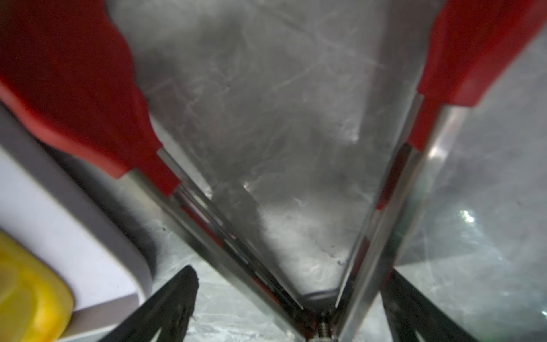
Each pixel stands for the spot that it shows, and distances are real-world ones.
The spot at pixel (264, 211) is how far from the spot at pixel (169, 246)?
5.5cm
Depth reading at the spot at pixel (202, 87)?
6.7cm
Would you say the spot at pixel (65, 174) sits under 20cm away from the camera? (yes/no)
Yes
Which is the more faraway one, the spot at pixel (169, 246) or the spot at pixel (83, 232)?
The spot at pixel (169, 246)
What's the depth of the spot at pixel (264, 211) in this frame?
8.8cm
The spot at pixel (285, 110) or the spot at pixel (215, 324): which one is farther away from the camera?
The spot at pixel (215, 324)
